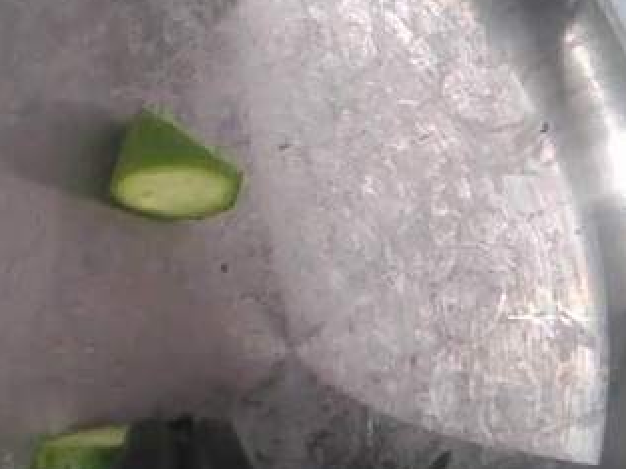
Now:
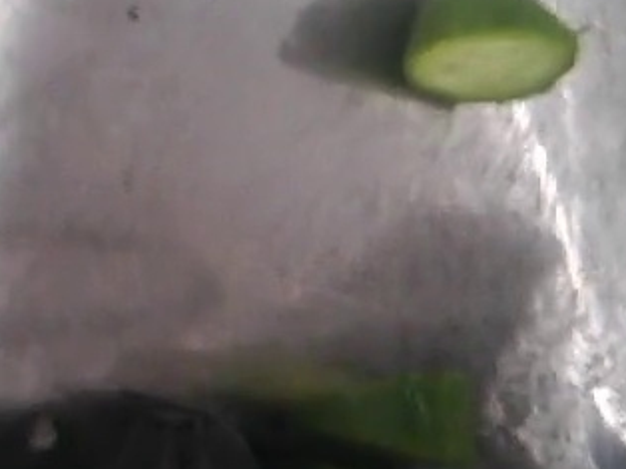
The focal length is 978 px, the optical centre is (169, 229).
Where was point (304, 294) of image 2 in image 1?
[51, 372]
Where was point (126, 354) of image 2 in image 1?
out of view
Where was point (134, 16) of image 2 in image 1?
out of view
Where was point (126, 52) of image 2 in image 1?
out of view
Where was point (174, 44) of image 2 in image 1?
out of view
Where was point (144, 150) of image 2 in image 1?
out of view
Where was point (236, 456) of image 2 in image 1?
on the gripper
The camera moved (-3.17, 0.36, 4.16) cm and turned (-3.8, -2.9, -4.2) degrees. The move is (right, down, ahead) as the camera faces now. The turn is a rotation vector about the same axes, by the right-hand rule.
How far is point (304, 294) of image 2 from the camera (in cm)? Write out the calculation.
Same point in image 1: (51, 372)
Lens distortion: small
With the camera's turn undone = (51, 372) rotated by (3.8, 2.9, 4.2) degrees = (94, 299)
Parallax in x = 94 - 304 = -210 px
Pixels from centre = 94 - 169 = -75 px
Depth = (focal length * move right - pixels from centre * move ahead) / parallax = (978 * (-3.17) - (-75) * 4.16) / (-210) = (-3100.26 - (-312)) / (-210) = -2788.26 / (-210) = 13.3 cm
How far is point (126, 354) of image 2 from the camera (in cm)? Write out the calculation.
Same point in image 1: out of view, so can't triangulate
Depth: about 12.1 cm
